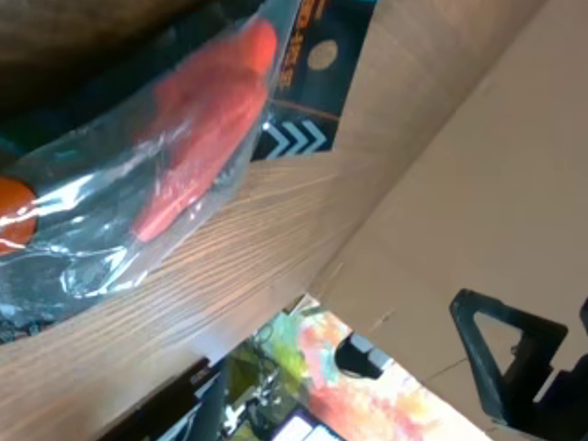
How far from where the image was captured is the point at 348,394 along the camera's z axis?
2404mm

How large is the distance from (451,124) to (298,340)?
1.78 m

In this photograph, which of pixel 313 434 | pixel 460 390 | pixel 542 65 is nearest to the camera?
pixel 542 65

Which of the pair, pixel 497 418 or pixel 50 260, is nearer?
pixel 50 260

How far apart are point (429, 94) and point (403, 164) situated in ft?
0.71

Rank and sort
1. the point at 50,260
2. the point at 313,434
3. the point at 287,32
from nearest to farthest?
the point at 50,260
the point at 287,32
the point at 313,434

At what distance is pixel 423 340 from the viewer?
0.84 m

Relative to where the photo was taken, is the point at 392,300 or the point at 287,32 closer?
the point at 287,32

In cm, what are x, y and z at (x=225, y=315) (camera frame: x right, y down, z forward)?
(-5.5, 7.6, 46.9)

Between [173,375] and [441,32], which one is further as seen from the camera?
[173,375]

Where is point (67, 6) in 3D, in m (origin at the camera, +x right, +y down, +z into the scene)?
(-0.039, -0.037, 0.104)

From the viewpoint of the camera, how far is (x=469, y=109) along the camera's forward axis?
30.40 inches

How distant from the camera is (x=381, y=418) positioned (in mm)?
2375

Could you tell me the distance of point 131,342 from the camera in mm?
291

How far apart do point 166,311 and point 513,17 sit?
47.1cm

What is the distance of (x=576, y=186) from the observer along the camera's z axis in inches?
29.02

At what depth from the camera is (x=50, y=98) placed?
11.7cm

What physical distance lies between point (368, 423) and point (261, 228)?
2220 millimetres

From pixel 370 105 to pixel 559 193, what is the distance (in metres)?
0.48

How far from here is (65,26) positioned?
0.11 m

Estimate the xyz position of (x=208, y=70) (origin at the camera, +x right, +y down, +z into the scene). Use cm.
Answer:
(-1.8, -3.1, 12.8)

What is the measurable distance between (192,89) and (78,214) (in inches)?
1.39

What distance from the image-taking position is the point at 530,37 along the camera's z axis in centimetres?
73.8
